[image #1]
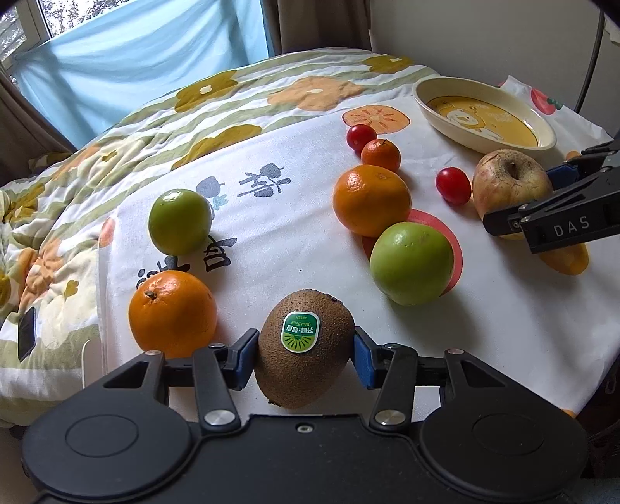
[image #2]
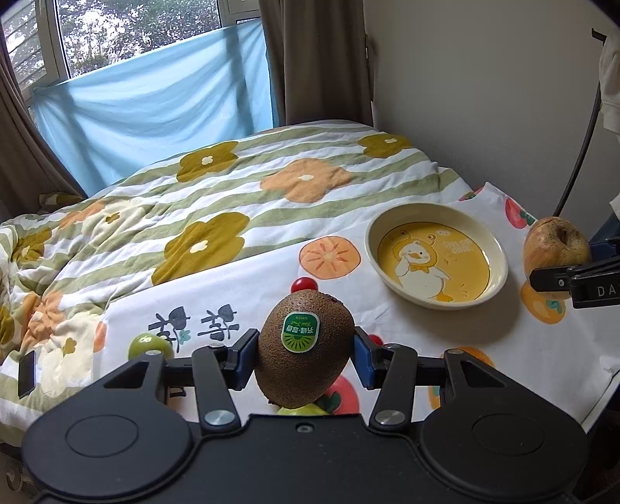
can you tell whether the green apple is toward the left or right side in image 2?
left

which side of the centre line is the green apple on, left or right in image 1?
right

